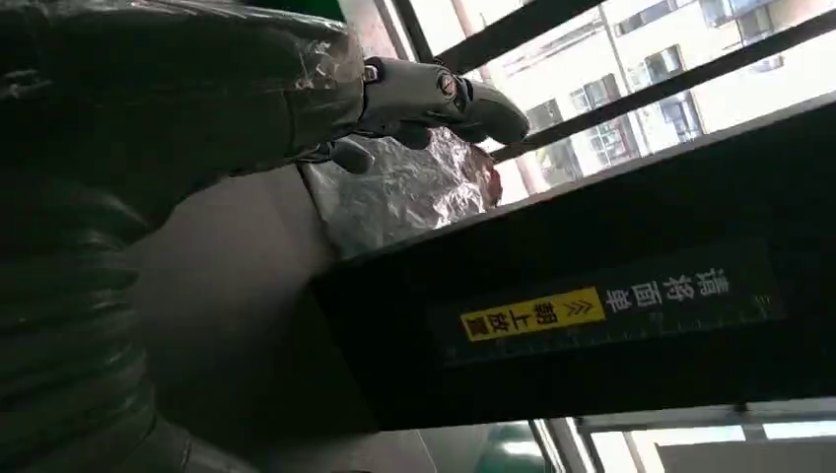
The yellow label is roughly 2.0 centimeters across.
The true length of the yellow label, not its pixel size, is 8.4 centimeters.
